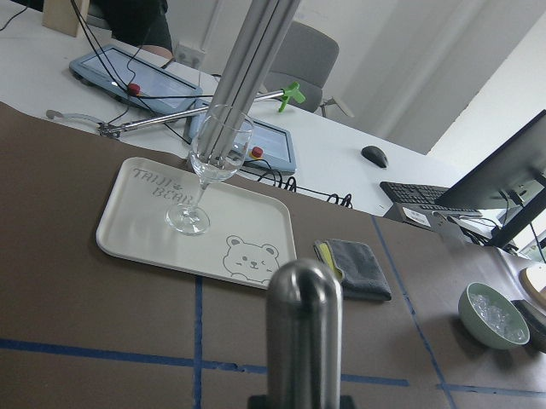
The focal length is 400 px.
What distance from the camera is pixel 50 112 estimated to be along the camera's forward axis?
33.25 inches

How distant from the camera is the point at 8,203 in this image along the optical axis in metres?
0.513

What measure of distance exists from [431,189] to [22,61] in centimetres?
128.5

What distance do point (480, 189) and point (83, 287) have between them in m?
0.952

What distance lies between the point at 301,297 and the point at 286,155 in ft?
3.381

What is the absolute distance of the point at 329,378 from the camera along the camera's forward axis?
0.328 feet

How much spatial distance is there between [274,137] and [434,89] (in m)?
1.702

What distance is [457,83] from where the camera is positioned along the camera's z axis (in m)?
2.301

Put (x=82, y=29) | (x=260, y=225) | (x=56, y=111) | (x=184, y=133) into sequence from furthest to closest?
(x=82, y=29), (x=184, y=133), (x=56, y=111), (x=260, y=225)

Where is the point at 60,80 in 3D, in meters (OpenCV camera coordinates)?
(-0.514, -0.306, 0.957)

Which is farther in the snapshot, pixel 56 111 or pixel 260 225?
pixel 56 111

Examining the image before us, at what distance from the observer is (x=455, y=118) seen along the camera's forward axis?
2284 millimetres

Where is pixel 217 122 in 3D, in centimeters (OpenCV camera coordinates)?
(-7.3, -11.0, 51.4)

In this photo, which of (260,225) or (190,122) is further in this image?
(190,122)

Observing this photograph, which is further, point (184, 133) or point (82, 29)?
point (82, 29)

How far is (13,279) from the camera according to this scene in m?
0.444

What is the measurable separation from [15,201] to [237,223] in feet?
1.054

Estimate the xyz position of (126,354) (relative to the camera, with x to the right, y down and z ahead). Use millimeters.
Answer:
(-162, 163, 437)

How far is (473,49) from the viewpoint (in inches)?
88.13

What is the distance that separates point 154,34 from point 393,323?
123.3 cm

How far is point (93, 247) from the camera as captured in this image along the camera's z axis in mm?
520

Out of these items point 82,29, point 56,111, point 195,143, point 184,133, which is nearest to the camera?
point 195,143

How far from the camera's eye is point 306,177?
1117mm
